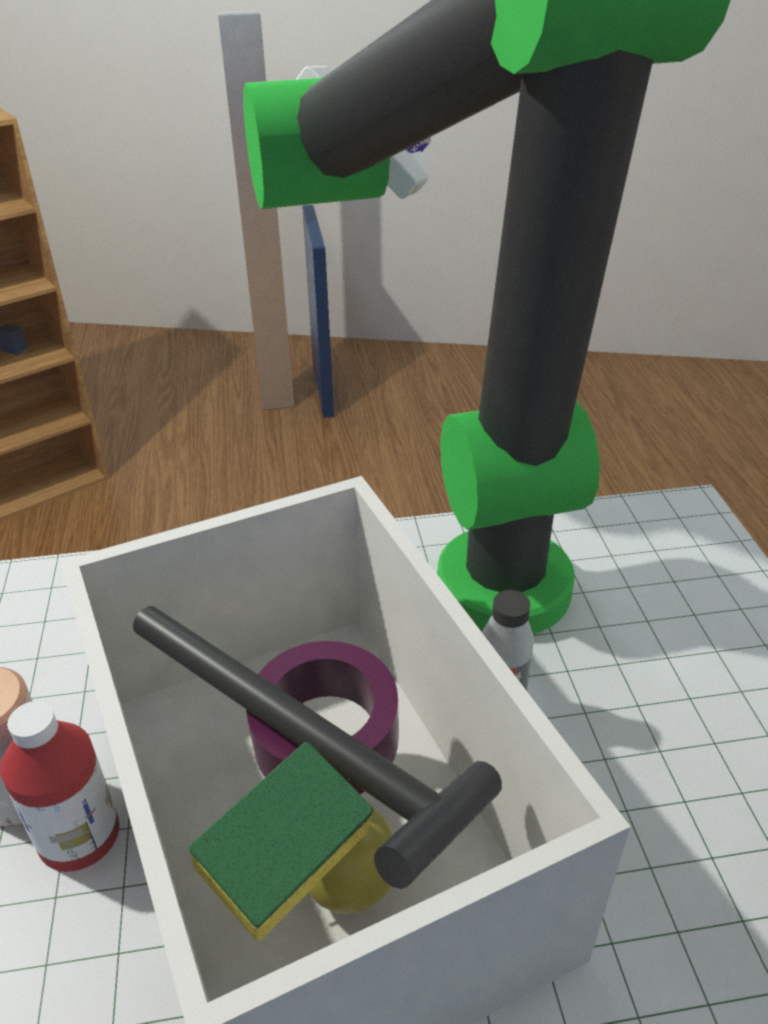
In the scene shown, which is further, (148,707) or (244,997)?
(148,707)

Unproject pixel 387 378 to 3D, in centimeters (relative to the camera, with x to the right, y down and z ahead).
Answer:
(1.3, -47.9, 312.2)

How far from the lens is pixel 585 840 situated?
1.623ft

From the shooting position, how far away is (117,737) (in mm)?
553

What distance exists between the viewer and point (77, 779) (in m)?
0.613

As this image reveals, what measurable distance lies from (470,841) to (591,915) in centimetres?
13.6

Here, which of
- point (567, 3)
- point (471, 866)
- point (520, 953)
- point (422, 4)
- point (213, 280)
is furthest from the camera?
point (213, 280)

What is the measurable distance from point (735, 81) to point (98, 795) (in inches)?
111.24

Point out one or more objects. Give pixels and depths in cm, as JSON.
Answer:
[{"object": "bottle", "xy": [58, 789], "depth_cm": 60.4}]

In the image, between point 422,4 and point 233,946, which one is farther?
point 422,4

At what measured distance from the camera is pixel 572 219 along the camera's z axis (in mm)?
587

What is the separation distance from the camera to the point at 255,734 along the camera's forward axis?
2.015 feet

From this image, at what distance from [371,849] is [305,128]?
0.575 metres

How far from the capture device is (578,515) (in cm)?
99.5

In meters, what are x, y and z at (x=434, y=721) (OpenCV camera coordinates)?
(0.043, 0.177, 0.735)

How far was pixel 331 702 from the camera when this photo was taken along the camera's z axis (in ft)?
2.571

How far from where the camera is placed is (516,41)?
1.699 feet

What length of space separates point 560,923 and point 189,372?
2.856 m
